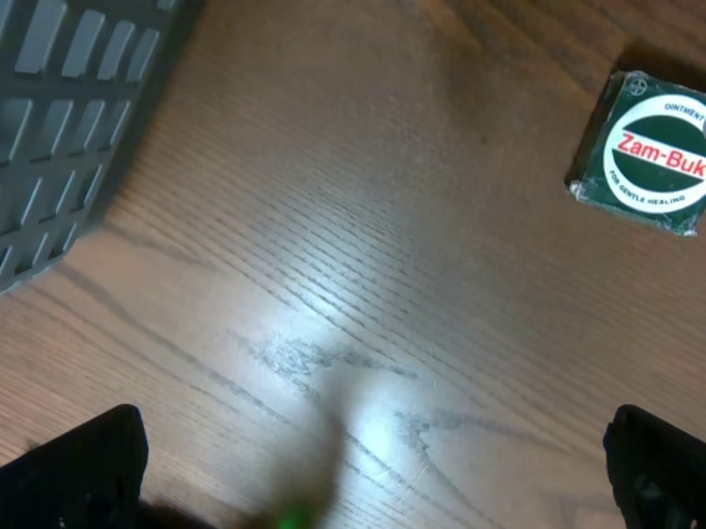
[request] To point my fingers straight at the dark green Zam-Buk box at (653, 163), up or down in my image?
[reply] In this camera frame, the fingers aim at the dark green Zam-Buk box at (653, 163) once they move up.
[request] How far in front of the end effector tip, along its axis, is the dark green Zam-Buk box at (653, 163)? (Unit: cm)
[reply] Measured along the approach axis, the fingertips are short of the dark green Zam-Buk box at (653, 163) by 15.8 centimetres.
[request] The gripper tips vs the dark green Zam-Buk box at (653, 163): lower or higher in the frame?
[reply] In the frame, the gripper tips appear lower than the dark green Zam-Buk box at (653, 163).
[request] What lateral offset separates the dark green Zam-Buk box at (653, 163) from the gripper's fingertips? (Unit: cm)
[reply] Laterally, the dark green Zam-Buk box at (653, 163) lies away from the gripper tips by 13.7 centimetres right.
